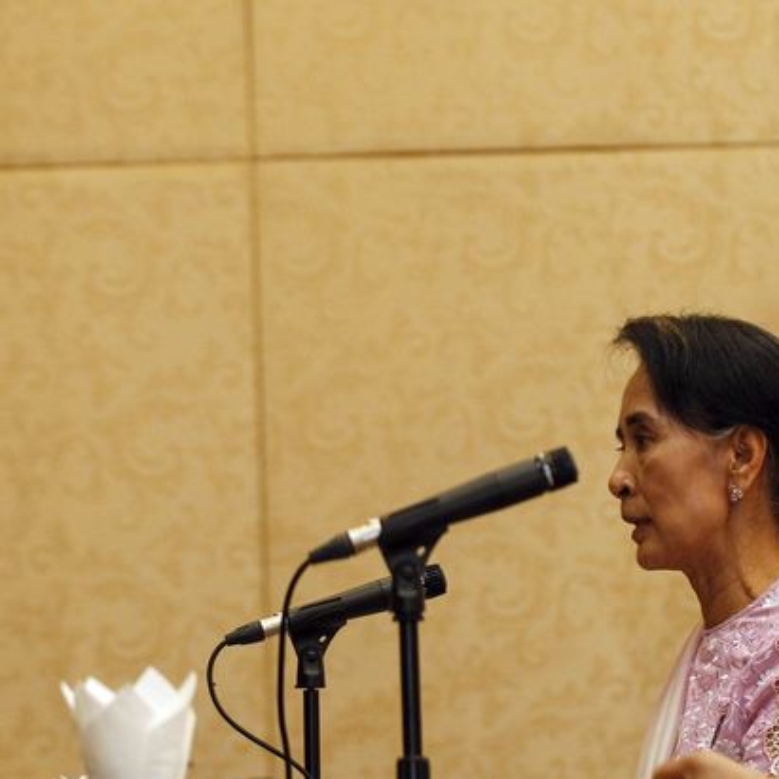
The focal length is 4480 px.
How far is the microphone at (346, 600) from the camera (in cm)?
540.2
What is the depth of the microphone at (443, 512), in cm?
441.0
